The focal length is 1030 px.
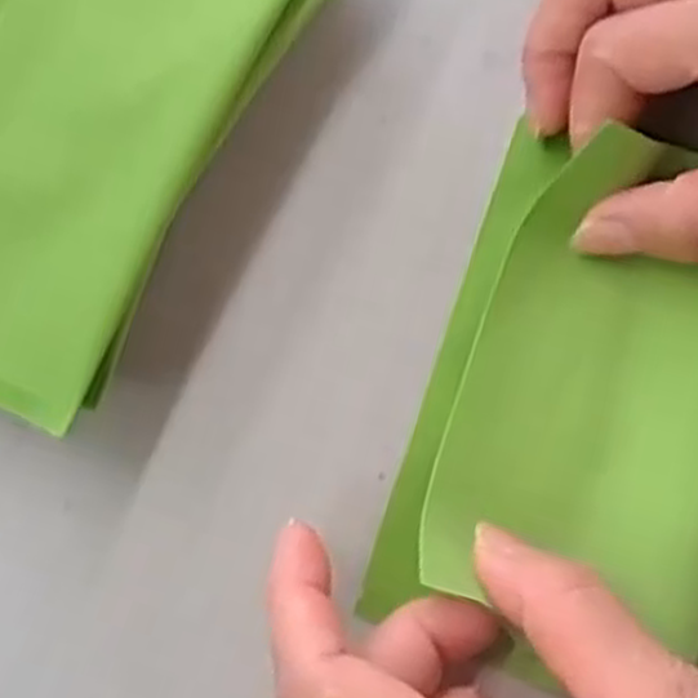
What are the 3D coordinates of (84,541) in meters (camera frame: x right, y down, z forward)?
(-0.069, 0.050, 0.267)

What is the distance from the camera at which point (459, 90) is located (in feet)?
0.97

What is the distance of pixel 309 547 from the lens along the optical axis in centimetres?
24.2

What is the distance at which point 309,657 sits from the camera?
0.22m

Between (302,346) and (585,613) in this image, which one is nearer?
(585,613)

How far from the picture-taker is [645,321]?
279mm

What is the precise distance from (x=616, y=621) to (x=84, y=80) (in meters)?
0.19

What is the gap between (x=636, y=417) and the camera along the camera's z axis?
0.28m

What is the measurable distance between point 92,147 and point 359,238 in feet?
0.25

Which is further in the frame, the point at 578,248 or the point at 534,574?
the point at 578,248

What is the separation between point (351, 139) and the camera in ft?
0.97

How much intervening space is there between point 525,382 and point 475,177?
6.1 centimetres

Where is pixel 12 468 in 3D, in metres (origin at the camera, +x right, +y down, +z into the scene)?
(-0.088, 0.031, 0.267)

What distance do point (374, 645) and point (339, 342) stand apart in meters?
0.08

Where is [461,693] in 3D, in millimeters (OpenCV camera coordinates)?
(26, 82, 249)

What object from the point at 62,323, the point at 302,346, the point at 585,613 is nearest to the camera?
the point at 585,613

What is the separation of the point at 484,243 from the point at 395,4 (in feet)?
0.25

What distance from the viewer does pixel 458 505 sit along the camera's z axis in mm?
266

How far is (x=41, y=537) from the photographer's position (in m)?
0.27

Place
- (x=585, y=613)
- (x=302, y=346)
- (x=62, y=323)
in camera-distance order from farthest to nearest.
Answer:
(x=302, y=346)
(x=62, y=323)
(x=585, y=613)

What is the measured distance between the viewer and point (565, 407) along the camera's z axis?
0.910ft

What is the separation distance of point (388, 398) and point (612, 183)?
0.08m
